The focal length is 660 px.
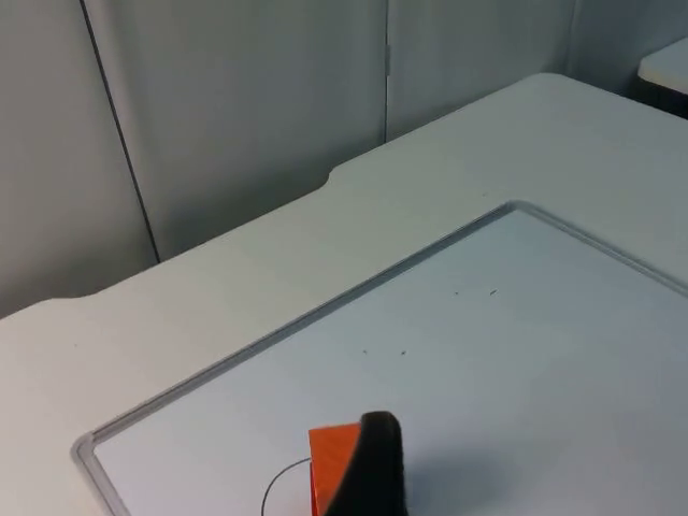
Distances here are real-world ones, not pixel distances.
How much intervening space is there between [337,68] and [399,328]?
40.6 cm

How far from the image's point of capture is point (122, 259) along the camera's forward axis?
836mm

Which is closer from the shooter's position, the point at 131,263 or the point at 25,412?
the point at 25,412

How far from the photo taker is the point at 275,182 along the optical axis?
0.927 metres

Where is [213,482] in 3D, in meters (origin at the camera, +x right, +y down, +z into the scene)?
(-0.110, 0.175, 0.545)

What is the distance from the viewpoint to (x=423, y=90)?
3.345 feet

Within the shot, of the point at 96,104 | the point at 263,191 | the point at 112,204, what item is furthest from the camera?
the point at 263,191

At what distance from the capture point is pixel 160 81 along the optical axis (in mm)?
748

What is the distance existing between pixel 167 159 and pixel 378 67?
0.336 m

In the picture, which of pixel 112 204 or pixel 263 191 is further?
pixel 263 191

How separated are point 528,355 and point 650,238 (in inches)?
10.28

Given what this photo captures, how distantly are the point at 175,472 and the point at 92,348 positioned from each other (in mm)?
194

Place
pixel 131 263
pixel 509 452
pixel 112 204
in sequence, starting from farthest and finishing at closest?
pixel 131 263, pixel 112 204, pixel 509 452

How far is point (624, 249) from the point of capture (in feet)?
2.512

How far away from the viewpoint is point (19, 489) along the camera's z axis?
0.556m

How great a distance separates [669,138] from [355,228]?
0.497m

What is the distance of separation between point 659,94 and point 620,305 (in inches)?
33.22

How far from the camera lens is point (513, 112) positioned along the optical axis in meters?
1.055

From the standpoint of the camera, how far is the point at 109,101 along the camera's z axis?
2.375 ft

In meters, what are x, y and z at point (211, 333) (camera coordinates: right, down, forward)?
(-0.142, 0.067, 0.689)

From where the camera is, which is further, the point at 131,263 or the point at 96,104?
the point at 131,263

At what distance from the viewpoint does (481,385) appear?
0.611 meters

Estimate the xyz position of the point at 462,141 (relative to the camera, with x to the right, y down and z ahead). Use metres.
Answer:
(0.173, -0.192, 0.989)
